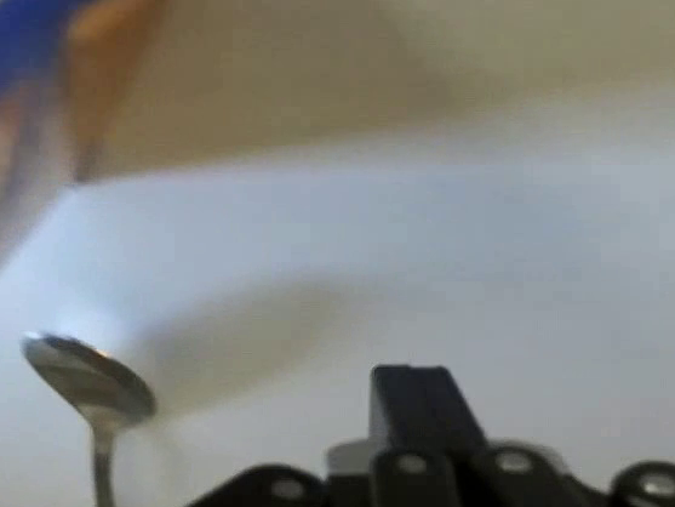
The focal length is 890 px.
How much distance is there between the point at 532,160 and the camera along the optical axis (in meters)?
0.180

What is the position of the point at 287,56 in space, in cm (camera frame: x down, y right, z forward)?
(-3.9, -1.0, 17.9)

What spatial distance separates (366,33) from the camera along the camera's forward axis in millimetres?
173

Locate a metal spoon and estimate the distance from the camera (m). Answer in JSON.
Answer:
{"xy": [95, 383], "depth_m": 0.245}

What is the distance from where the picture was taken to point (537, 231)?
0.190 meters

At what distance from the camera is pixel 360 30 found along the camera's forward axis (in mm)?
173

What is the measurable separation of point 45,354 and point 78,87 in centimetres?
11.4

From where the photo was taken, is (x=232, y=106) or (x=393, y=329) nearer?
(x=232, y=106)

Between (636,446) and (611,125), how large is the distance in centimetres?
8.5

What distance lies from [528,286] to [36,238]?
12.3 cm

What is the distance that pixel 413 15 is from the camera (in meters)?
0.168

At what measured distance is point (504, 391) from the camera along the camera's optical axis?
0.713 feet

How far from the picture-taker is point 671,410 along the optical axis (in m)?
0.209

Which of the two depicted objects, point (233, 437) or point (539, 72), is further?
point (233, 437)

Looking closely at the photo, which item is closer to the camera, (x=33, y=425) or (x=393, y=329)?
(x=393, y=329)

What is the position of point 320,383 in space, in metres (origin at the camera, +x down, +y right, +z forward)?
(0.034, -0.005, 0.231)

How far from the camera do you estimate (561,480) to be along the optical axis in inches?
4.92

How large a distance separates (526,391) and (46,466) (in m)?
0.163
